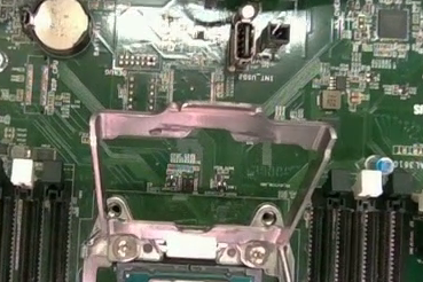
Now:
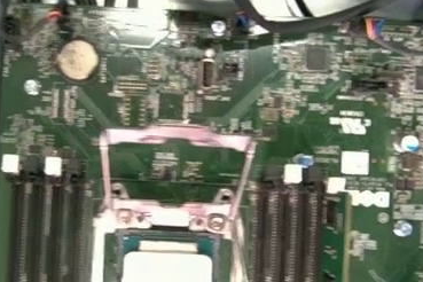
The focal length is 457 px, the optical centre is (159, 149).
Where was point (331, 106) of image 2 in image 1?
[415, 88]
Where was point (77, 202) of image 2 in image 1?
[58, 224]
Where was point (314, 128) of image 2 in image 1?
[391, 120]
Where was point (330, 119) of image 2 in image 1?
[414, 107]
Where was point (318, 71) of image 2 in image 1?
[395, 40]
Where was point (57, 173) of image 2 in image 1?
[28, 182]
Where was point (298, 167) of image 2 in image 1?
[377, 175]
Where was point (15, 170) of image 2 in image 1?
out of view
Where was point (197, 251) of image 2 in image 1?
out of view
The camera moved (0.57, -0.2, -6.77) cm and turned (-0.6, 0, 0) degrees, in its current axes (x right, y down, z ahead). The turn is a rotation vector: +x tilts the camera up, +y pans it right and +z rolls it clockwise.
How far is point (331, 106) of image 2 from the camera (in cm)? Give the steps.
Same point in image 1: (415, 88)
Lens distortion: small
Corrected for the turn = (415, 88) rotated by (0.6, 0, 0) degrees = (415, 83)
Disparity in x = 415 − 331 = 84 px
Pixels from centre = 415 − 159 = 256 px
Depth = (focal length × move right − pixels from centre × move ahead) ÷ disparity = (457 × 0.57 − 256 × (-6.77)) ÷ 84 = (260.49 − (-1733.12)) ÷ 84 = 1993.61 ÷ 84 = 23.7 cm
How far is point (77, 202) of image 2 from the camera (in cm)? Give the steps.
Same point in image 1: (58, 224)
Lens distortion: small
Corrected for the turn = (58, 224) rotated by (0.6, 0, 0) degrees = (58, 219)
Disparity in x = 58 − 77 = -19 px
Pixels from centre = 58 − 159 = -101 px
Depth = (focal length × move right − pixels from centre × move ahead) ÷ disparity = (457 × 0.57 − (-101) × (-6.77)) ÷ (-19) = (260.49 − 683.77) ÷ (-19) = -423.28 ÷ (-19) = 22.3 cm
